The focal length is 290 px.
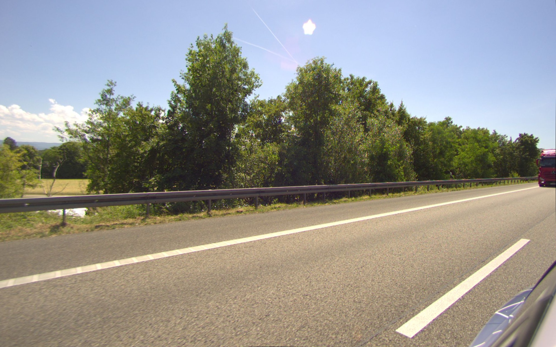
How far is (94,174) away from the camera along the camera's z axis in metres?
17.2

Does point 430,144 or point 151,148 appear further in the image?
point 430,144

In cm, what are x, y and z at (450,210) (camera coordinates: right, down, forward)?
(661, 144, 1078)

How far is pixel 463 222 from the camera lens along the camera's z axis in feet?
26.7

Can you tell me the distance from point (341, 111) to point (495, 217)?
978 centimetres

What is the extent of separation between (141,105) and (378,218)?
1526 cm

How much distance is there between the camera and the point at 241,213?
31.2 ft

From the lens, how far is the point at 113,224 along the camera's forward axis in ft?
24.0

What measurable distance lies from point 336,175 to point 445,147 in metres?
21.3

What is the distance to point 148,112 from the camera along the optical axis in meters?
15.8

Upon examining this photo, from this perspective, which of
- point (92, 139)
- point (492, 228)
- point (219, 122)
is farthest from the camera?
point (92, 139)

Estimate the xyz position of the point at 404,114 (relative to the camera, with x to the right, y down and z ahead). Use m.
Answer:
(14.67, -6.01, 32.35)

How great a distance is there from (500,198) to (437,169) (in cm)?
1678

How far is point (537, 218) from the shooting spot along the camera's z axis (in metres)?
9.04

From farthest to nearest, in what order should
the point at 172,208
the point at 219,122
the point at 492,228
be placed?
the point at 219,122, the point at 172,208, the point at 492,228

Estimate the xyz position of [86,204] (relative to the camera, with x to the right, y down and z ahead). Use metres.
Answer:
(-4.67, 0.82, 7.14)

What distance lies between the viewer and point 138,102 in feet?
57.9

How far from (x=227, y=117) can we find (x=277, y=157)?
321 centimetres

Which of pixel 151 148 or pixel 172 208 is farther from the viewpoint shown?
pixel 151 148

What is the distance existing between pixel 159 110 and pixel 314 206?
468 inches

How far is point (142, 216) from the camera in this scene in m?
8.37

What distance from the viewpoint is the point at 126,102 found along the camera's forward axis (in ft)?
56.5

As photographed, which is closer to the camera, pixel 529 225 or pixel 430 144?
pixel 529 225
